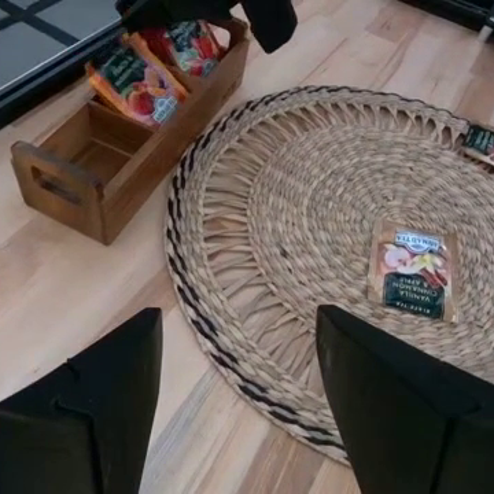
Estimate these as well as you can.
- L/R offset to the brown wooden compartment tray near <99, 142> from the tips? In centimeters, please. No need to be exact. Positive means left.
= +10
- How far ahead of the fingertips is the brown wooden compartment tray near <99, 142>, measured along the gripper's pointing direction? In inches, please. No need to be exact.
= 11
